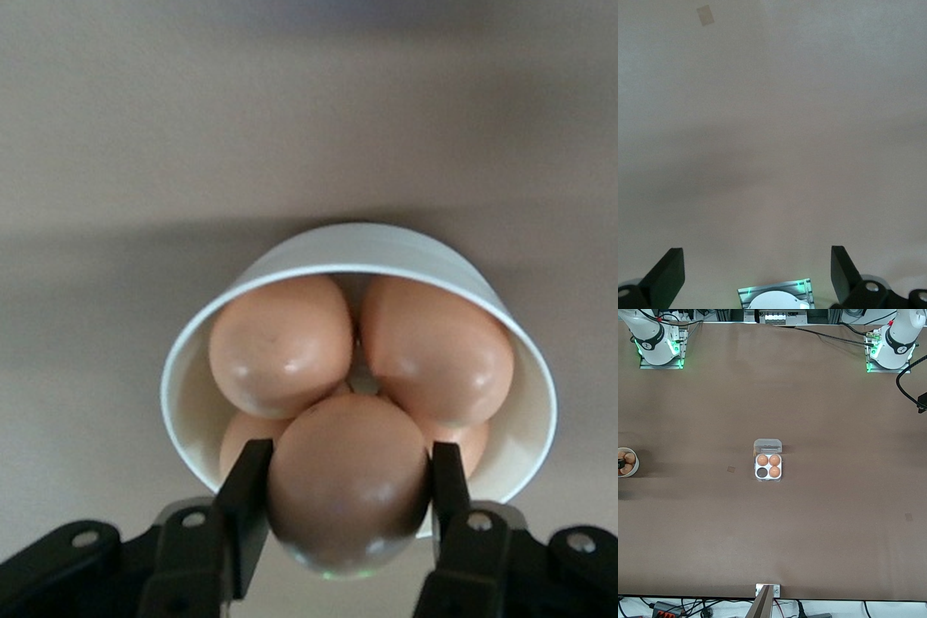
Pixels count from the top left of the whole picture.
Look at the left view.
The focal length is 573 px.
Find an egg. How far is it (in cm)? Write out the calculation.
Pixel: (347, 482)
Opposite edges: (347, 394), (347, 575)
Apparent span = 575 - 394 = 181 px
Physical span ≈ 4.3 cm
Depth = focal length · physical span / apparent span = 573 · 4.3 / 181 = 13.6 cm
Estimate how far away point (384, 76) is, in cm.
16.9
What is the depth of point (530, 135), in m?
0.179
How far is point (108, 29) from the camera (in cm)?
16.1
